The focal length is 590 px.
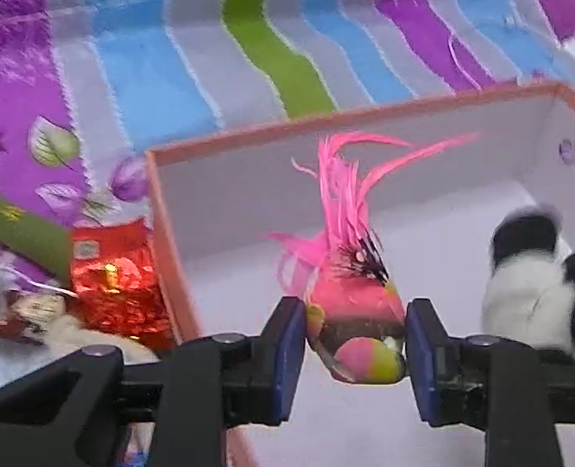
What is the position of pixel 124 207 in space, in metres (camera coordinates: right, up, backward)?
(-0.127, 0.018, -0.445)

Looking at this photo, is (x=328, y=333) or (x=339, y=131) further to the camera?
(x=339, y=131)

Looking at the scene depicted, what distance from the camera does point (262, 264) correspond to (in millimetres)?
435

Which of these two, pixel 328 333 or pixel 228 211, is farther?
pixel 228 211

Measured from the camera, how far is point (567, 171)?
0.456 metres

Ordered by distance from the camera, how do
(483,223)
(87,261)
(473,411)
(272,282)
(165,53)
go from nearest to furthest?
(473,411) → (87,261) → (272,282) → (483,223) → (165,53)

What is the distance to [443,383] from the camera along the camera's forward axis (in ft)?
0.323

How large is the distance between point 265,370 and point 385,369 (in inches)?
1.73

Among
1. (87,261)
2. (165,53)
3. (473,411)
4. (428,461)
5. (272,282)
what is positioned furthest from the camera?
(165,53)

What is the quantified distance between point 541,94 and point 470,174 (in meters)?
0.091

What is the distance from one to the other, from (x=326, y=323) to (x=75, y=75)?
0.456 meters

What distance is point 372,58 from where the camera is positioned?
0.591 metres

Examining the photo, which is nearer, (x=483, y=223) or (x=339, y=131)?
(x=339, y=131)

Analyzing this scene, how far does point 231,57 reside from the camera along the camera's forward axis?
560 mm

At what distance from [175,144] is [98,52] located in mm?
261

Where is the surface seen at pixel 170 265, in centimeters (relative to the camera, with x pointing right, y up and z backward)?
(-6.4, -1.8, -31.7)

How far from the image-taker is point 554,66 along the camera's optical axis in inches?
25.20

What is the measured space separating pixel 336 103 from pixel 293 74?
5.3 centimetres

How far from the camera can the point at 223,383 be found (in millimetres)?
99

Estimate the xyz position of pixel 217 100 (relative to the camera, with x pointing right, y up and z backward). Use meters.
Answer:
(-0.064, 0.117, -0.516)

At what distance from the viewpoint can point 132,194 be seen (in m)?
0.455

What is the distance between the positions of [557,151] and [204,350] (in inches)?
17.40

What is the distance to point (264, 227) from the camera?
43.2cm
